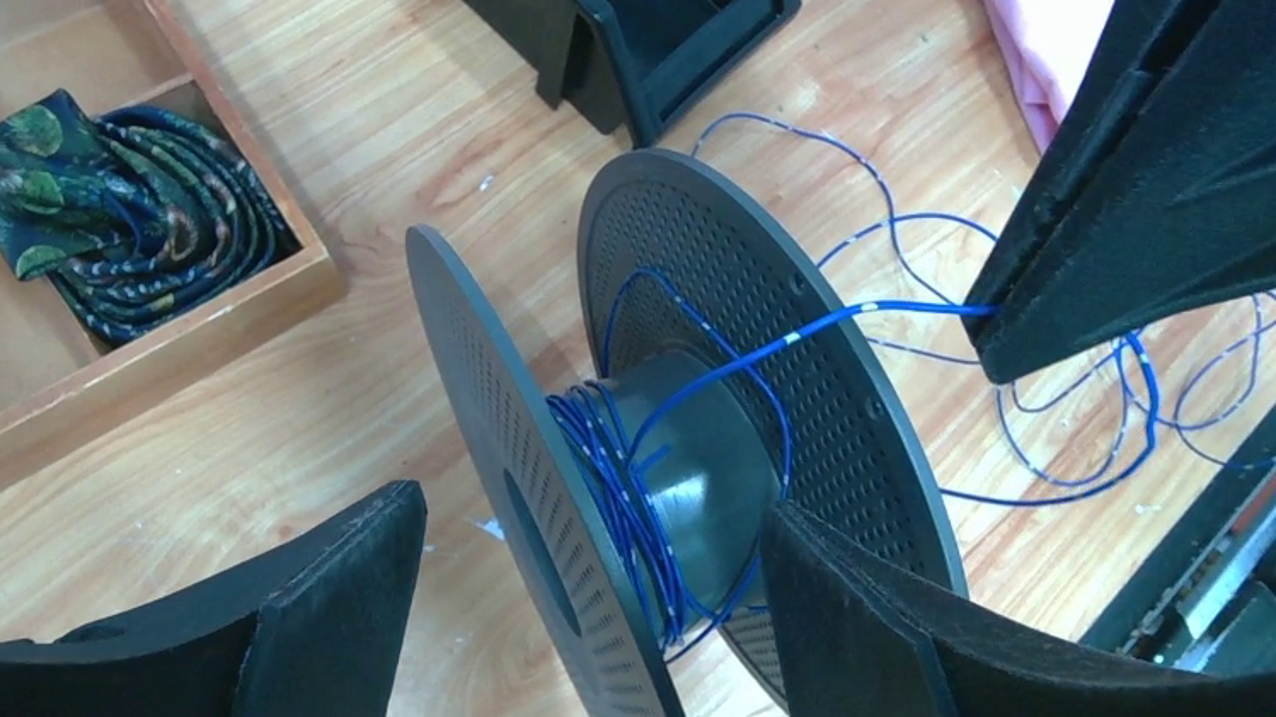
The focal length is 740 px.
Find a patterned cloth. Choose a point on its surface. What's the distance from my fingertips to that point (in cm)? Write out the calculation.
Where the fingertips would meet: at (590, 507), depth ≈ 14.9 cm
Patterned cloth: at (133, 205), depth ≈ 25.5 cm
Ahead = object depth - fingertip depth = 25.5 - 14.9 = 10.6 cm
Right of the fingertips ≈ -16.1 cm
Down from the fingertips ≈ -9.2 cm
Total distance = √(ahead² + right² + down²) = √(10.6² + (-16.1)² + (-9.2)²) = 21.4 cm
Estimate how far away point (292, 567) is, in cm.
9.8
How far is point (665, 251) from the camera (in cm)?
20.0
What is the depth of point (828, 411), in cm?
15.5
